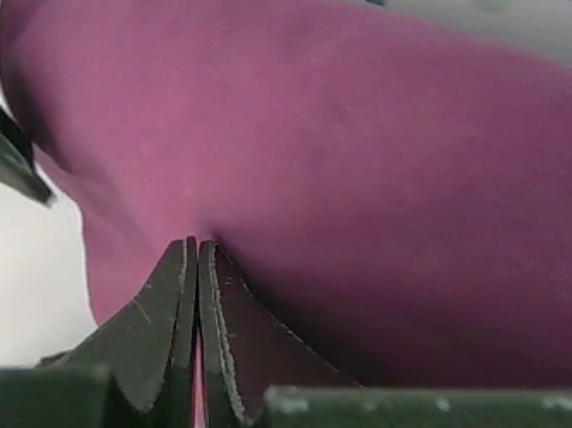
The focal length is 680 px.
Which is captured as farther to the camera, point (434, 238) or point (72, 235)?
point (72, 235)

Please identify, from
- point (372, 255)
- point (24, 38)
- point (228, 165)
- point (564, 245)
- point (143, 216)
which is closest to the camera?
point (564, 245)

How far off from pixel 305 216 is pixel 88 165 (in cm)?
10.5

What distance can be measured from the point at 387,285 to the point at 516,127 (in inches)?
1.22

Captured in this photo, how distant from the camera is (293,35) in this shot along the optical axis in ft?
0.442

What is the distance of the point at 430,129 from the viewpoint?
10.7cm

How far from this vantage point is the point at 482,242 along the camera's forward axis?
0.100m

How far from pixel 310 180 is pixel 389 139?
1.7 cm

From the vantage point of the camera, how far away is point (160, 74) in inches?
6.41

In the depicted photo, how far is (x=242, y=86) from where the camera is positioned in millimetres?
138

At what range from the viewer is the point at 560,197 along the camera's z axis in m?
0.093

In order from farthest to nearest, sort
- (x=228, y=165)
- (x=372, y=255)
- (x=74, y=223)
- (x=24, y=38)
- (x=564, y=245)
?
(x=74, y=223) > (x=24, y=38) > (x=228, y=165) > (x=372, y=255) > (x=564, y=245)

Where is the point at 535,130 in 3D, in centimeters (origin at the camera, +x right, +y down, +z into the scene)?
(3.5, -1.2, 9.8)

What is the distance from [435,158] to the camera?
0.347 feet

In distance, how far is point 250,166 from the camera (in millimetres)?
133

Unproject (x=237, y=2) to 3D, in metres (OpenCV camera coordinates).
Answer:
(-0.012, -0.050, 0.155)

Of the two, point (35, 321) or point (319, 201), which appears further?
point (35, 321)

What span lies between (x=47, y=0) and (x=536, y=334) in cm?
19.9

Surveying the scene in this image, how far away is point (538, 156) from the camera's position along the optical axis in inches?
3.79

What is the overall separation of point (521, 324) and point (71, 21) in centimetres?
17.0

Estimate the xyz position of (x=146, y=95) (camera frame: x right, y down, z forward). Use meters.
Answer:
(-0.036, -0.030, 0.168)

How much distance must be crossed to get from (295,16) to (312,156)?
0.036m

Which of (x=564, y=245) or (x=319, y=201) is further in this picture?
(x=319, y=201)
